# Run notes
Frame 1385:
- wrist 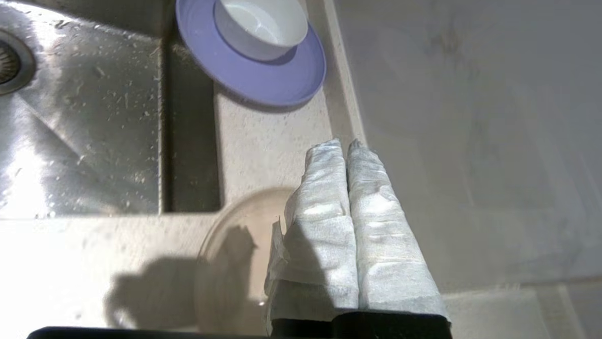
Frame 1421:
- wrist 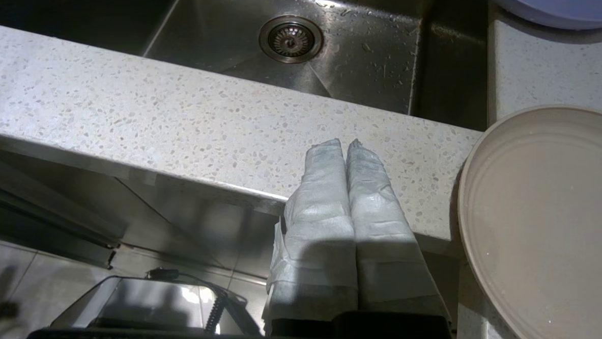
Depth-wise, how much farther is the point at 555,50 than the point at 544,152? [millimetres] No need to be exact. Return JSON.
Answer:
{"answer_mm": 60}
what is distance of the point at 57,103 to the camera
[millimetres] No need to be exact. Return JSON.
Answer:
{"answer_mm": 271}
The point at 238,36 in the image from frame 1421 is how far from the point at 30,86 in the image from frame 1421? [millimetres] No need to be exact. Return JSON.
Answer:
{"answer_mm": 407}
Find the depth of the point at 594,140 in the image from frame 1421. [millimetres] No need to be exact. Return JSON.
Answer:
{"answer_mm": 255}
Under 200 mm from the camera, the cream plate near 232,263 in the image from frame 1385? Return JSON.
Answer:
{"answer": false}
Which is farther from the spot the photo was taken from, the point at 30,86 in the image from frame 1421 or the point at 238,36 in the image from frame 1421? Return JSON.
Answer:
{"answer": "point at 238,36 in the image from frame 1421"}
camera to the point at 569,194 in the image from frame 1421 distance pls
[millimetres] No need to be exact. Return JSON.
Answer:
{"answer_mm": 246}
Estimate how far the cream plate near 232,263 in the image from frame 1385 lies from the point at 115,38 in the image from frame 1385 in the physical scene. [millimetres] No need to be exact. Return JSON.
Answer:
{"answer_mm": 499}
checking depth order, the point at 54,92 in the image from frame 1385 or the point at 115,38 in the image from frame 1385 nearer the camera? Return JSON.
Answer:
{"answer": "point at 54,92 in the image from frame 1385"}
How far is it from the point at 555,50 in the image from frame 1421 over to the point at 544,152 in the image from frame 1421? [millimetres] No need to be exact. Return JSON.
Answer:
{"answer_mm": 133}
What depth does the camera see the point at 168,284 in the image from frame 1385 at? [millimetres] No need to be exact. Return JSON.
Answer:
{"answer_mm": 278}
